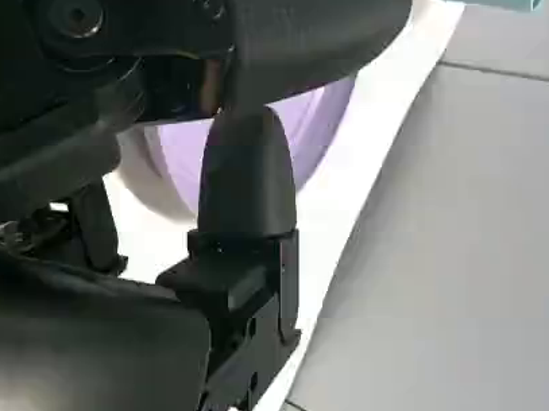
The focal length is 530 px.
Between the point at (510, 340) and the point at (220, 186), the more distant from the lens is the point at (510, 340).
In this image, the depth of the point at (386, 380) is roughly 464 mm.
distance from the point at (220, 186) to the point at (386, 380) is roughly 389 mm
